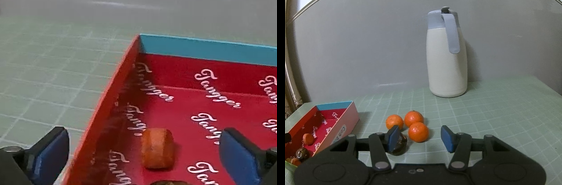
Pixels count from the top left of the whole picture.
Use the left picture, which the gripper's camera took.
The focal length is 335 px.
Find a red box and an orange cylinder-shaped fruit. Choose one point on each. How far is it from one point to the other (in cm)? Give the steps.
Red box: pixel (235, 101), depth ≈ 32.8 cm
Orange cylinder-shaped fruit: pixel (158, 148), depth ≈ 22.6 cm
Offset across the image ≈ 8.4 cm
Depth offset = 32.8 − 22.6 = 10.2 cm
Total distance = √(offset across the image² + depth offset²) = √(8.4² + 10.2²) = 13.2 cm
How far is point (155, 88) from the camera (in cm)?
34.7
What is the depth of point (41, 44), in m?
0.446
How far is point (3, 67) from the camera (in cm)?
37.9
